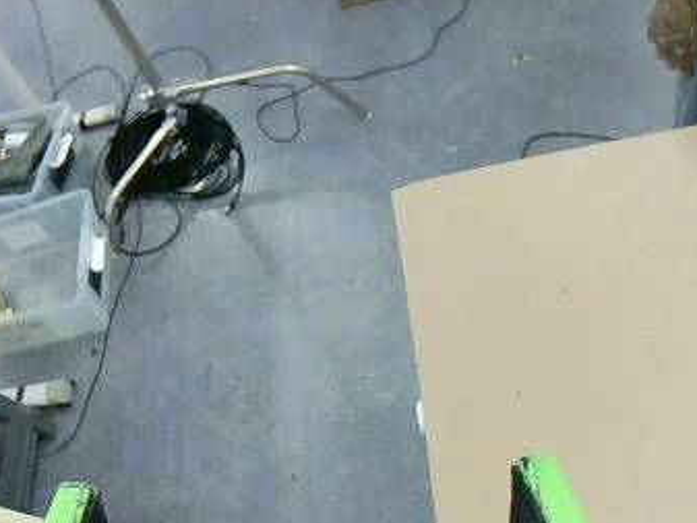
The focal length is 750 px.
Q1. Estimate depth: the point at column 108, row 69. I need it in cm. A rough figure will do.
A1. ~243 cm

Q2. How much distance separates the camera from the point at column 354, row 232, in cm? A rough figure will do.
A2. ~177 cm

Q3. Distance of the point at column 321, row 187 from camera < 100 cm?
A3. no

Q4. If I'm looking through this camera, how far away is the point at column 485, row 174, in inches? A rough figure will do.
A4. ~27 in

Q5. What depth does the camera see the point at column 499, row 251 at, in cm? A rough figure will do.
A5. ~64 cm

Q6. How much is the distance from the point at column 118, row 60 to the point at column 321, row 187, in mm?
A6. ~1045 mm

